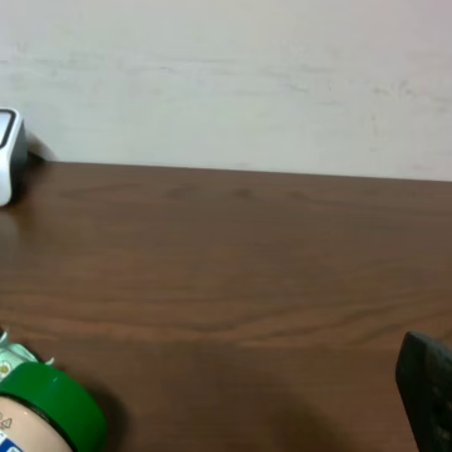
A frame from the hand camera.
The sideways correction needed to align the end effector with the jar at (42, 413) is 69mm left.
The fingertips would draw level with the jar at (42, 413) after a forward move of 67mm.
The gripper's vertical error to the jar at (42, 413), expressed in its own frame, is 93mm down.
